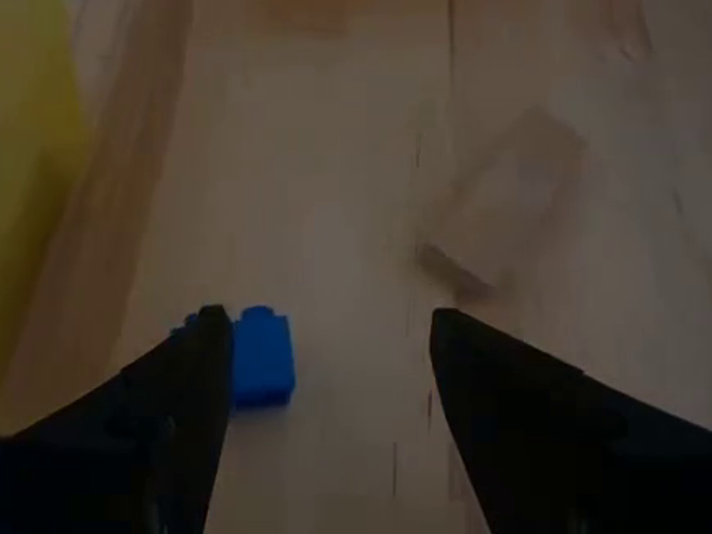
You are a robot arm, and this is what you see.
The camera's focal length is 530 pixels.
Operator: Would pushing the tan wooden block near (501, 197) toward the gripper mean moving it rightward in the camera's view?
a. no
b. yes
Robot: a. no
Operator: If the box drawn around the tan wooden block near (501, 197) is expanded until it covers the blue brick near (259, 354) too, which vertical edge of the box stays where it was, the left or right one?
a. left
b. right
Robot: b. right
